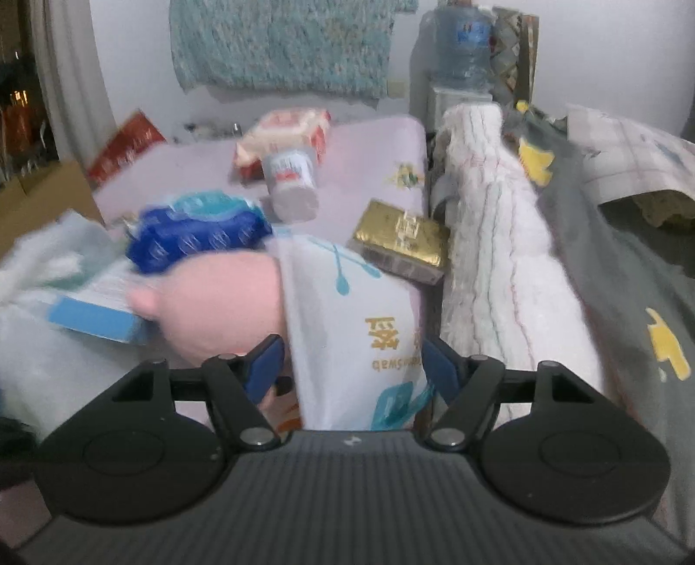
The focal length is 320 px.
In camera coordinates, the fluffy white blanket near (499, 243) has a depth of 0.22 meters.
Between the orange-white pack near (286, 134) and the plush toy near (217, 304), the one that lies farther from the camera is the orange-white pack.
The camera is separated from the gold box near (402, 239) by 0.27 meters.
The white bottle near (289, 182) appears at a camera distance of 0.33 meters.
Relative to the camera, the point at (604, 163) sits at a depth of 0.27 meters.
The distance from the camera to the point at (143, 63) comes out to 1.23 meters.
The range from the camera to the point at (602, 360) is 0.15 meters.
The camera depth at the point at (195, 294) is 0.17 meters.
